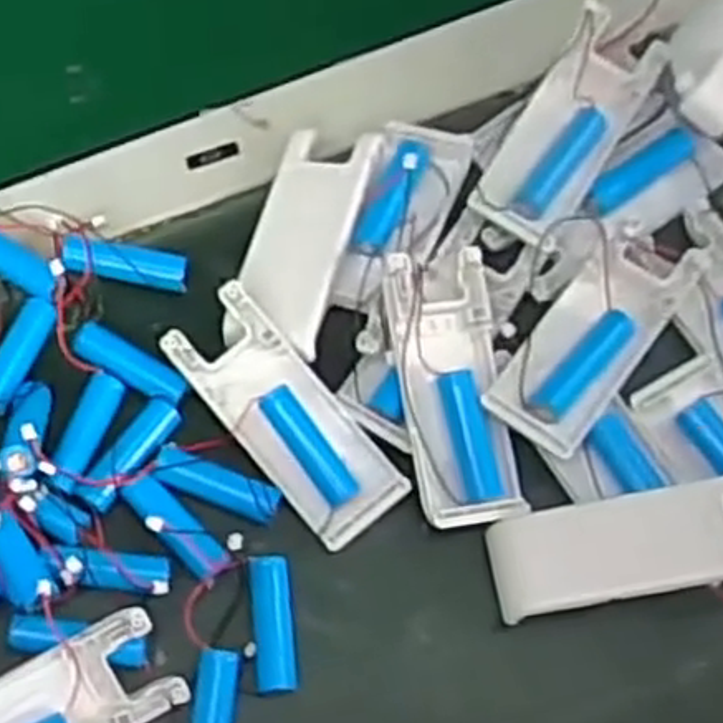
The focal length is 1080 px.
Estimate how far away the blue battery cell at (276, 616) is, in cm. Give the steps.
Edge pixels: (267, 554), (278, 694)
Real span ≈ 5.3 cm
Span in pixels = sqrt((278 - 267)^2 + (694 - 554)^2) = 140 px
Distance from the camera = focal length * real span / span in pixels = 1080 * 5.3 / 140 = 40.9 cm
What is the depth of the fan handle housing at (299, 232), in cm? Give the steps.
Edge pixels: (379, 135), (309, 363)
Real span ≈ 9.6 cm
Span in pixels = sqrt((379 - 309)^2 + (363 - 135)^2) = 239 px
Distance from the camera = focal length * real span / span in pixels = 1080 * 9.6 / 239 = 43.4 cm
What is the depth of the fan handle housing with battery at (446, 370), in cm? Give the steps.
Edge pixels: (438, 252), (486, 525)
Real span ≈ 10.6 cm
Span in pixels = sqrt((486 - 438)^2 + (525 - 252)^2) = 277 px
Distance from the camera = focal length * real span / span in pixels = 1080 * 10.6 / 277 = 41.3 cm
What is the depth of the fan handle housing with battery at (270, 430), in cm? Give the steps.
Edge pixels: (173, 329), (352, 541)
Real span ≈ 10.8 cm
Span in pixels = sqrt((352 - 173)^2 + (541 - 329)^2) = 277 px
Distance from the camera = focal length * real span / span in pixels = 1080 * 10.8 / 277 = 42.1 cm
